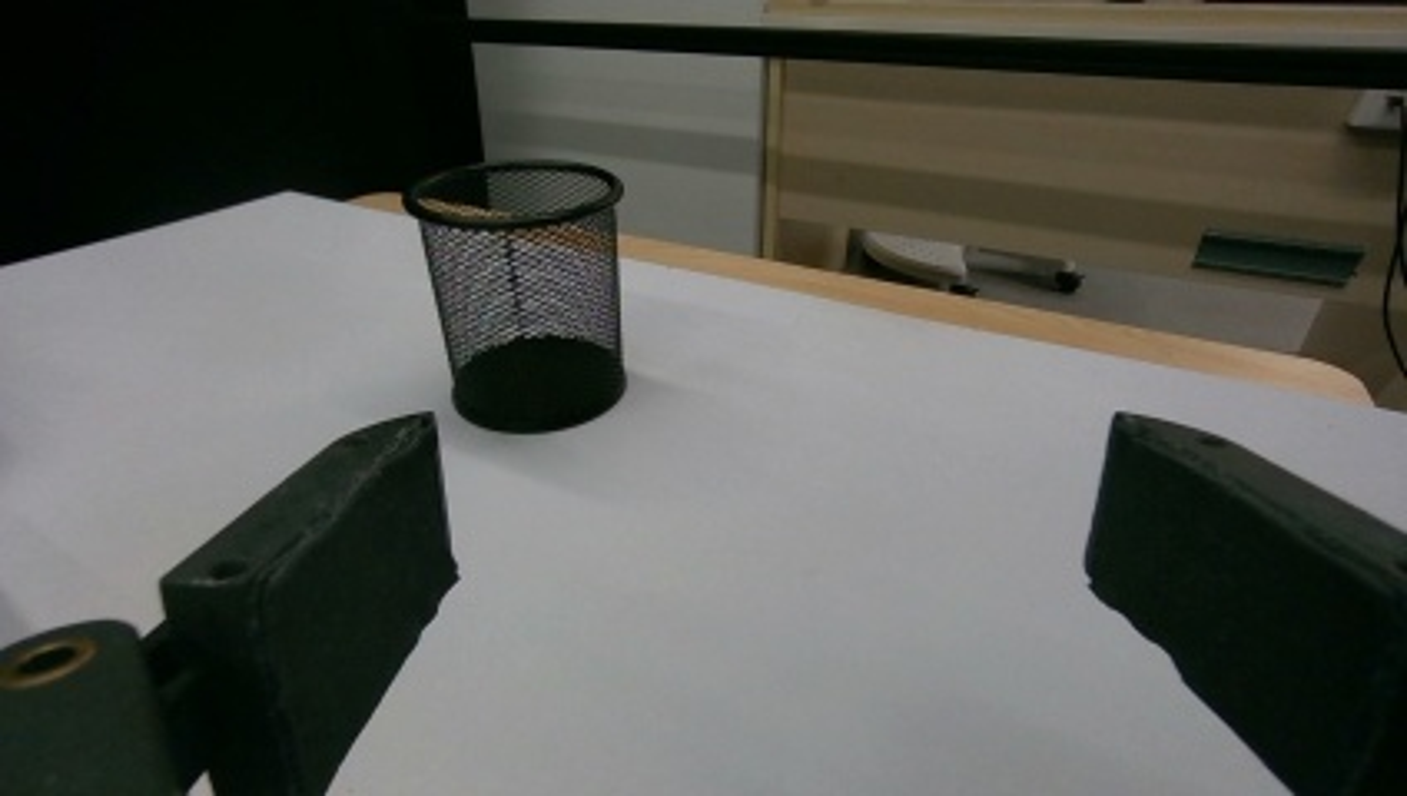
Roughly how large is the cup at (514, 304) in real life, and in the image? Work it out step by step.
Actual size ≈ 12.5 cm
Opposite edges: (512, 163), (516, 428)
Size in the image = √((516 - 512)² + (428 - 163)²) = 265 px
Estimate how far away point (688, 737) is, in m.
0.19
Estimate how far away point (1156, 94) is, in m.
1.14
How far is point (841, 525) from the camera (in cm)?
26.6
